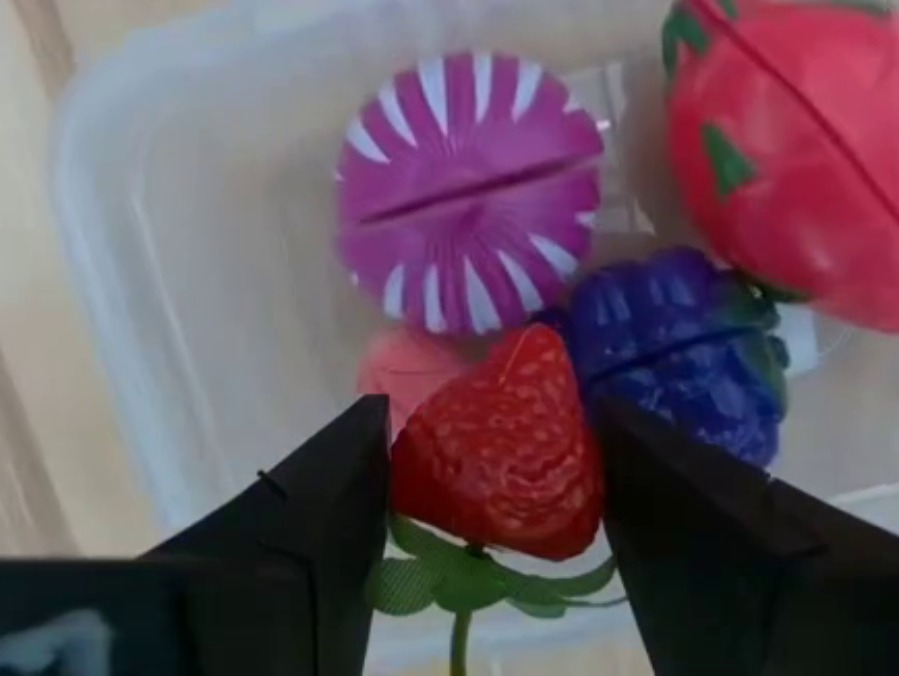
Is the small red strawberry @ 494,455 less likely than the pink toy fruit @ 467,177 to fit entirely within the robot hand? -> no
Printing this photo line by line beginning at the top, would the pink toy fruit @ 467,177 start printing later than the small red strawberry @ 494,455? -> no
